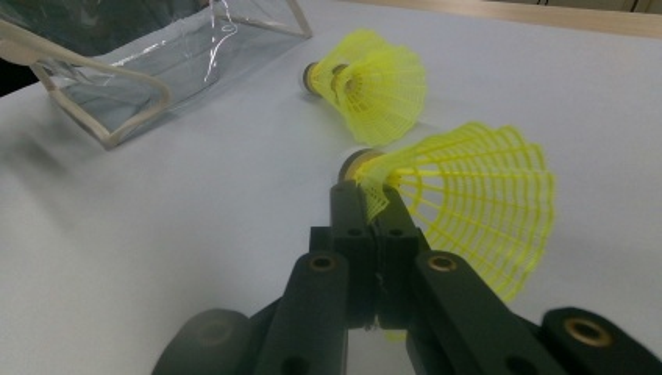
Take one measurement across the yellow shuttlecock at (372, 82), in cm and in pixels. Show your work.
True span ≈ 8.1 cm
Edges: (337, 46), (413, 125)
Span in pixels = √((413 − 337)² + (125 − 46)²) = 110 px
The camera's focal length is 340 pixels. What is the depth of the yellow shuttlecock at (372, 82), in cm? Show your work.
Depth = focal length × true span ÷ span in pixels = 340 × 8.1 ÷ 110 = 25.0 cm
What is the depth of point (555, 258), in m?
0.16
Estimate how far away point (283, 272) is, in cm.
17.8
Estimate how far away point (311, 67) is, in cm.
27.6
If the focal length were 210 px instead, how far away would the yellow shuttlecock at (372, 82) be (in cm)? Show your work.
Depth = focal length × true span ÷ span in pixels = 210 × 8.1 ÷ 110 = 15.5 cm
